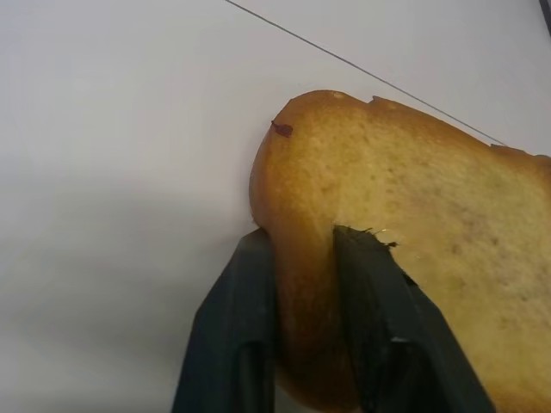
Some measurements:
**Please compute the straight-line distance between pixel column 289, row 298 and pixel column 499, row 152. (in metres) Roughly is fine.**
0.12 m

**How far off is pixel column 119, row 259 from whoever took this picture (metres)? Roughly is fine.**
0.09 m

**depth of pixel column 58, row 256
(in metres) Roughly is fine.**
0.09 m

**Which one is farther, camera-wise: pixel column 289, row 298 or pixel column 400, row 157?**
pixel column 400, row 157

**Depth estimate for pixel column 368, row 84, please. (in metres) Roughly is fine.**
0.17 m

**What's the depth to pixel column 17, row 235 (metres)? Roughly is fine.**
0.09 m

